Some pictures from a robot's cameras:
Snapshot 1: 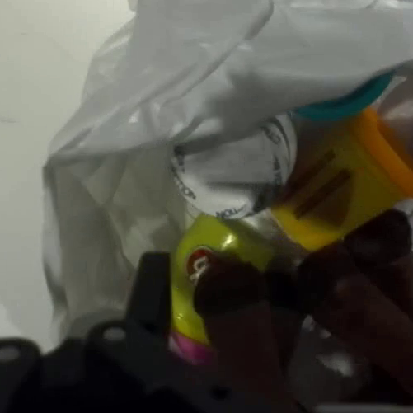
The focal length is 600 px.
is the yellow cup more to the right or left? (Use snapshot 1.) Right
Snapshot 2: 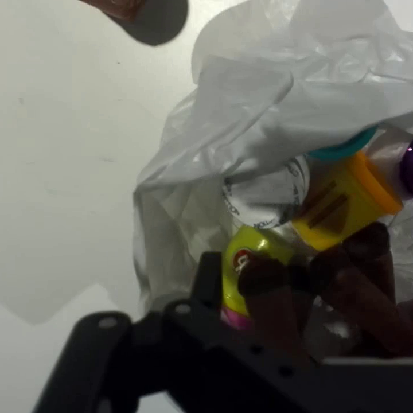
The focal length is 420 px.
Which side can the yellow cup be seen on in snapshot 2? Right
